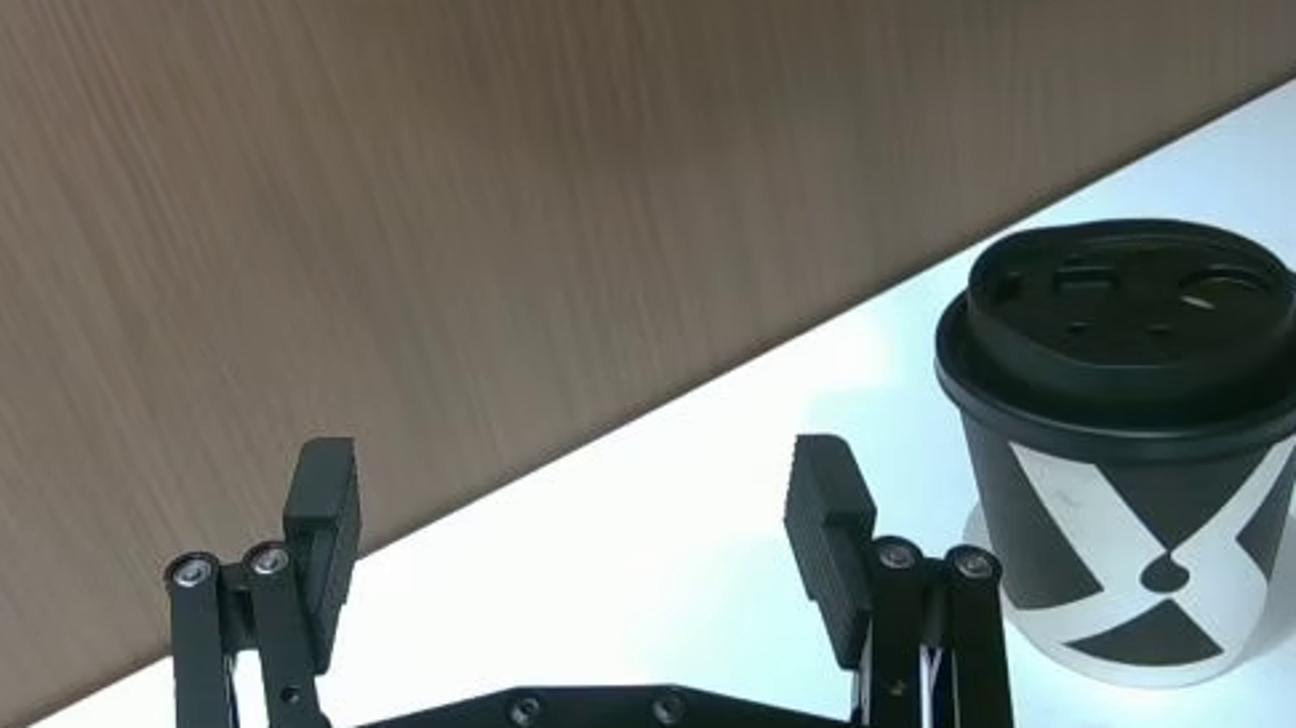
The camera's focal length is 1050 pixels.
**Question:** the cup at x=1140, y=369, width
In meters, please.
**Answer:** Roughly 0.083 m

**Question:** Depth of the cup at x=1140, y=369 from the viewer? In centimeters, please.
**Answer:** Roughly 23.0 cm

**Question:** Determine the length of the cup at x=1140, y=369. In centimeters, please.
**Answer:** Roughly 12.2 cm

